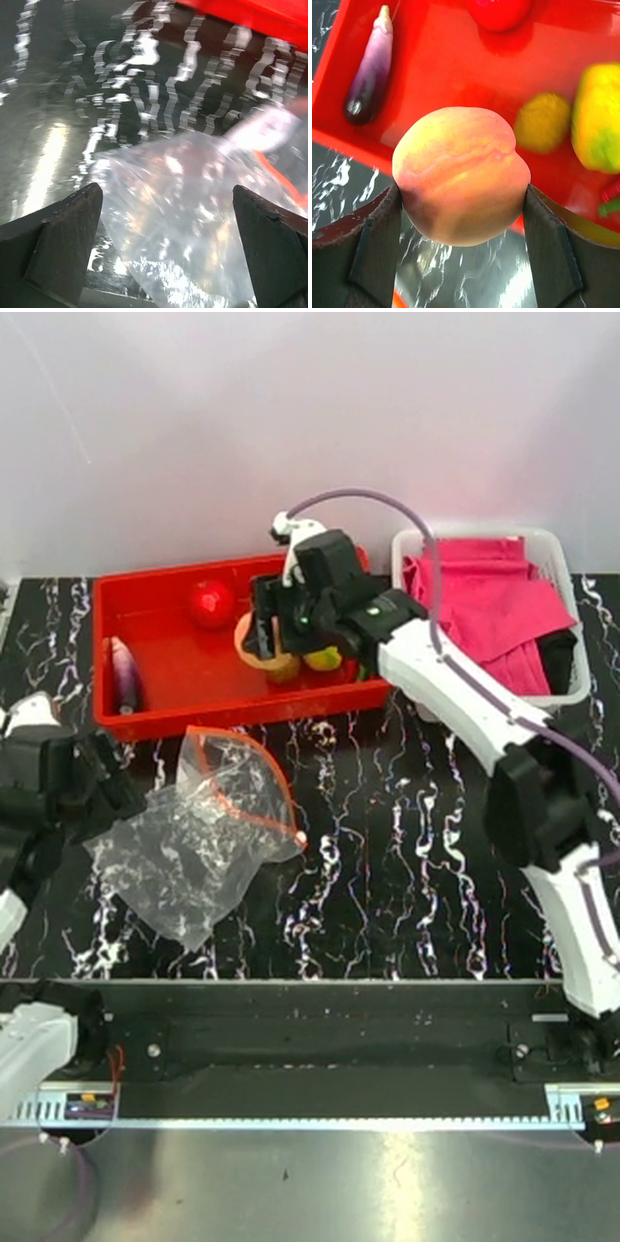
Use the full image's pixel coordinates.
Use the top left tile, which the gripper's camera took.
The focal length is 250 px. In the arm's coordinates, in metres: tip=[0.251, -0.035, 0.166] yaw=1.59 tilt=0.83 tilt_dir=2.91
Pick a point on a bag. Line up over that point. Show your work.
Bag: at (184, 212)
Where the gripper would land: (135, 163)
Offset right in the image: about 0.063 m
Offset up in the image: about -0.063 m
Image right, in the arm's axes = (cos(yaw), sin(yaw)) = (cos(1.59), sin(1.59)) = (-0.019, 1.000)
Image up, in the arm's axes = (-sin(yaw), cos(yaw)) = (-1.000, -0.019)
Move = offset right * image right + offset up * image up = 0.063 * (-0.019, 1.000) + (-0.063) * (-1.000, -0.019) = (0.062, 0.064) m
New position = tip + move = (0.251, -0.035) + (0.062, 0.064) = (0.313, 0.029) m
Distance to move = sqrt(0.062^2 + 0.064^2) = 0.089 m
Lined up before the move (within 0.02 m)? 0.089 >= 0.02, so no
